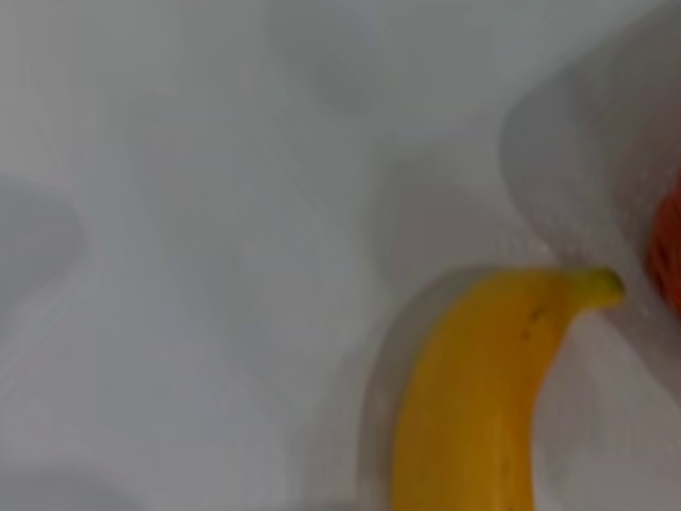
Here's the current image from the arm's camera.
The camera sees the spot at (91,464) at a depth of 27.5 cm.
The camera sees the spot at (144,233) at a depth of 29.0 cm.
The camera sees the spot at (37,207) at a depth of 28.4 cm.
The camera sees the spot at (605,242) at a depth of 33.9 cm.
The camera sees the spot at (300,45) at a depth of 31.7 cm.
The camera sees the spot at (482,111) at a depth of 33.3 cm.
